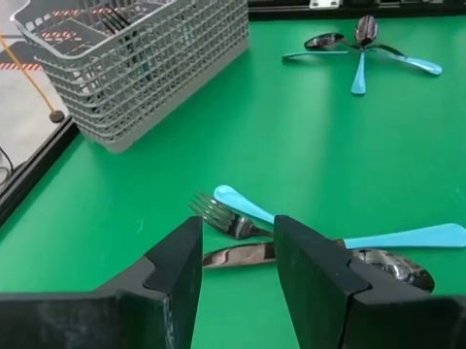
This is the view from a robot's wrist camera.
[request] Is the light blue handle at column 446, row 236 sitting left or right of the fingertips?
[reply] The answer is right.
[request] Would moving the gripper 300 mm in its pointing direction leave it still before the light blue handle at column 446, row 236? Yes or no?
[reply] No
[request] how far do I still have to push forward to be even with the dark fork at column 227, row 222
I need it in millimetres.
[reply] About 175 mm.
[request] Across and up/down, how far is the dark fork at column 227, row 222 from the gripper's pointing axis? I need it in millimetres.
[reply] It's 2 mm right and 89 mm down.
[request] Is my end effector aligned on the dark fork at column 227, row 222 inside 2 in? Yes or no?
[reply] No
